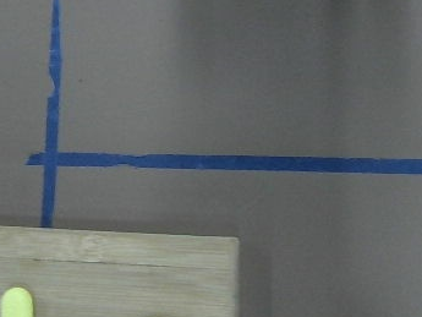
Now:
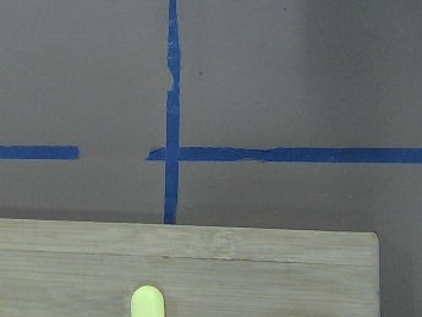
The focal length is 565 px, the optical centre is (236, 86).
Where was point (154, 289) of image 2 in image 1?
[25, 291]
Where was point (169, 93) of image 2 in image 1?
[49, 99]
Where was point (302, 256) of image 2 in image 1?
[165, 259]
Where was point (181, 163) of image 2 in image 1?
[59, 168]
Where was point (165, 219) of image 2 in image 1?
[42, 223]
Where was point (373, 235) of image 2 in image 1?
[234, 240]
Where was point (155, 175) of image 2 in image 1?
[34, 179]
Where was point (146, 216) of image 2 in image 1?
[23, 219]
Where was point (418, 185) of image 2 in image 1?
[279, 191]
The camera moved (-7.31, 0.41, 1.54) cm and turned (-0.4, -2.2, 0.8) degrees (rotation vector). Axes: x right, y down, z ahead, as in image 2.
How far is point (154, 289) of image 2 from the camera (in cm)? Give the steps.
Same point in image 1: (25, 291)
Lens distortion: small
Without the rotation = (25, 291) rotated by (0.4, 2.2, -0.8) degrees = (53, 287)
Parallax in x = 53 - 154 = -101 px
Pixels from centre = 53 - 236 = -183 px
Depth = (focal length * move right - pixels from centre * move ahead) / parallax = (565 * (-7.31) - (-183) * 1.54) / (-101) = (-4130.15 - (-281.82)) / (-101) = -3848.33 / (-101) = 38.1 cm
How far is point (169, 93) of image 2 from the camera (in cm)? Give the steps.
Same point in image 1: (49, 99)
Lens distortion: small
Without the rotation = (49, 99) rotated by (0.4, 2.2, -0.8) degrees = (73, 97)
Parallax in x = 73 - 169 = -96 px
Pixels from centre = 73 - 236 = -163 px
Depth = (focal length * move right - pixels from centre * move ahead) / parallax = (565 * (-7.31) - (-163) * 1.54) / (-96) = (-4130.15 - (-251.02)) / (-96) = -3879.13 / (-96) = 40.4 cm
